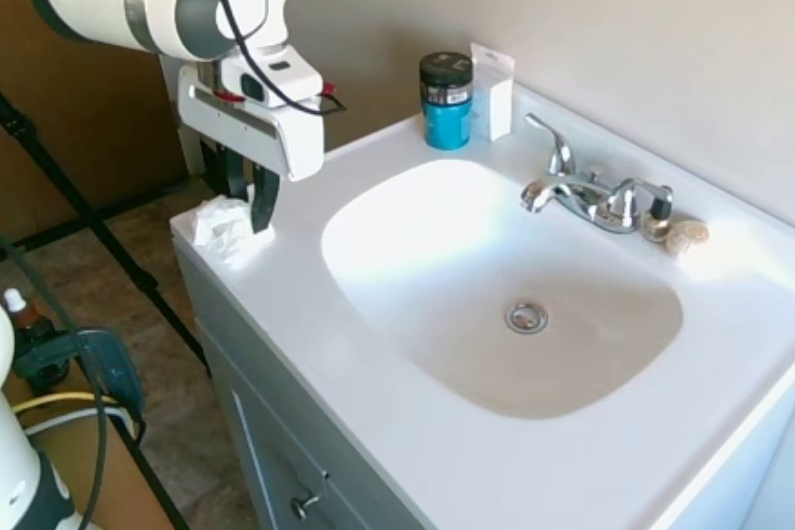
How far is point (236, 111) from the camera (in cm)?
72.6
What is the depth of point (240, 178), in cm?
79.1
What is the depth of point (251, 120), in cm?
71.5
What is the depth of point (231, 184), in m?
0.78
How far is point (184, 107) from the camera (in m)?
0.78
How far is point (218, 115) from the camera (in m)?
0.74
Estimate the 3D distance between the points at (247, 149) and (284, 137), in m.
0.08
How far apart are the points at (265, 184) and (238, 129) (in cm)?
6.4
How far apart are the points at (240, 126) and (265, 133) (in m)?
0.04
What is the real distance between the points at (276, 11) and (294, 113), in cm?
10.0
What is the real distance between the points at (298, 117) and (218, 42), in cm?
11.6
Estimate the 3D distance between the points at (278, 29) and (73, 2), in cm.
17.5
